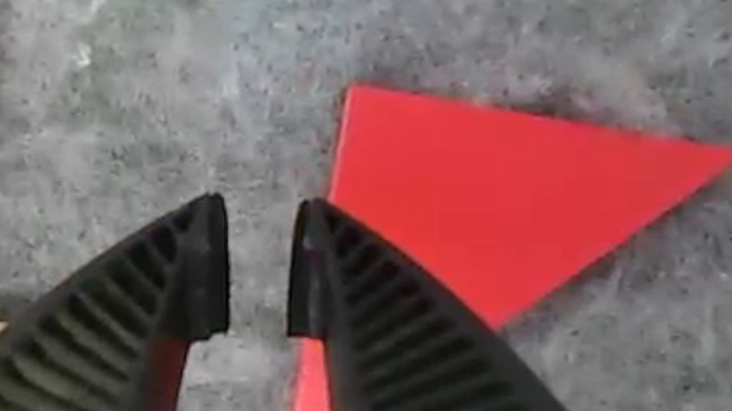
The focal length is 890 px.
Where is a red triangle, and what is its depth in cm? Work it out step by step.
Position in the image: (514, 183)
Edge pixels: (509, 318), (543, 117)
Size in pixels = √((543 − 509)² + (318 − 117)²) = 204 px
Actual size ≈ 3.5 cm
Depth = focal length × actual size ÷ size in pixels = 890 × 3.5 ÷ 204 = 15.3 cm
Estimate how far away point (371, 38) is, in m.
0.17
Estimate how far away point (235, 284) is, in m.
0.17
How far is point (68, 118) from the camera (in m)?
0.17
